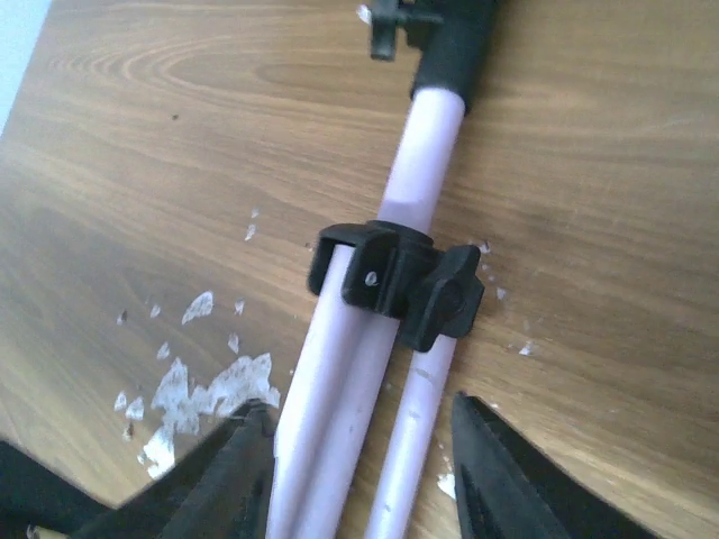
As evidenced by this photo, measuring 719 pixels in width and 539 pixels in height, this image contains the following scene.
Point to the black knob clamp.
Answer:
(404, 286)

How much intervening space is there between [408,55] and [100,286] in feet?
0.82

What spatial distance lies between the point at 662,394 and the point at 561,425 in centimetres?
3.0

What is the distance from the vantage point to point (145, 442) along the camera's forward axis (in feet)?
0.80

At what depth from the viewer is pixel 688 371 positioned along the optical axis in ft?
0.41

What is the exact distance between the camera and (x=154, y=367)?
0.25 metres

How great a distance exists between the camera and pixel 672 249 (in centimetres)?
13.2

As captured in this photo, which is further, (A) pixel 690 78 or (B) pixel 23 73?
(B) pixel 23 73

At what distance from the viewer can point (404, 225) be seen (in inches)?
5.84

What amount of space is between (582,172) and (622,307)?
48mm

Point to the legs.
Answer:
(348, 382)

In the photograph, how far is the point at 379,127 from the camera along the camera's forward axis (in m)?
0.20

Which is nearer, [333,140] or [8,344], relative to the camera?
[333,140]

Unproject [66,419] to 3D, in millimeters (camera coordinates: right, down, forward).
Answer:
(-196, 99, 290)

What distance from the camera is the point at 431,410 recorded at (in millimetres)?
148

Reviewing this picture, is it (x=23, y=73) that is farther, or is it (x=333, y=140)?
(x=23, y=73)

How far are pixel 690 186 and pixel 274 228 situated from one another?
0.560 feet

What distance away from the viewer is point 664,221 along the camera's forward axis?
135mm

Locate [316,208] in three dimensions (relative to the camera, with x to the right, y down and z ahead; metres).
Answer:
(-0.022, -0.030, 0.212)
